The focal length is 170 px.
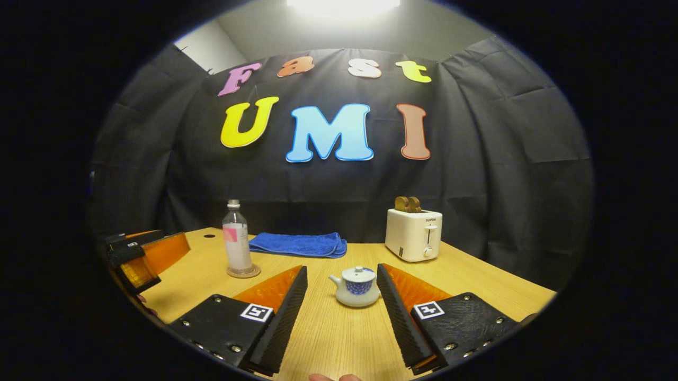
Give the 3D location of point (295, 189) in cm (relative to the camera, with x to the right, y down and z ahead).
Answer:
(-17.7, -2.2, 66.4)

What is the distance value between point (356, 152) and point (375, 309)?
1.977 feet

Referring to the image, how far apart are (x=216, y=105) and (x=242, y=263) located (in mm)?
955

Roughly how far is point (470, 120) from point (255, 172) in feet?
3.521

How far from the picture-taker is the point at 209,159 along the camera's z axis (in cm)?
63.4

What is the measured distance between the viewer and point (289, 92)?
67.6 centimetres

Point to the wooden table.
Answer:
[339,338]

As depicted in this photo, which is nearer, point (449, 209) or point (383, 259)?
point (383, 259)

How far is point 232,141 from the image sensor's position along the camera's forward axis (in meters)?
0.648

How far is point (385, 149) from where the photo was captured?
662mm

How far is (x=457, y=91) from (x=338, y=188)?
0.919m

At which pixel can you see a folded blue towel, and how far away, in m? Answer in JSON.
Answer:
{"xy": [299, 245], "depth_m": 0.550}

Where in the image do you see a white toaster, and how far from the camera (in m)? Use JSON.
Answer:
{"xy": [414, 233], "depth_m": 0.430}

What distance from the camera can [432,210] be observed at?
2.175ft

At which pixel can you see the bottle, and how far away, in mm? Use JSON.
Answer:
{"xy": [237, 246], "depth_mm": 314}

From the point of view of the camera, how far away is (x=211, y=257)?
38.3 centimetres

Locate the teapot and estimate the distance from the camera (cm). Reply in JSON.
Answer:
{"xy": [357, 286], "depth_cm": 23.3}

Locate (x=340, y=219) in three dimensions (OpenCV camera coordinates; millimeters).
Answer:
(3, 112, 666)

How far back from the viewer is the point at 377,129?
2.179 ft

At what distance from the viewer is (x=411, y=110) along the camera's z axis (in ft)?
2.190

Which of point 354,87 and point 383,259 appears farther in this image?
point 354,87
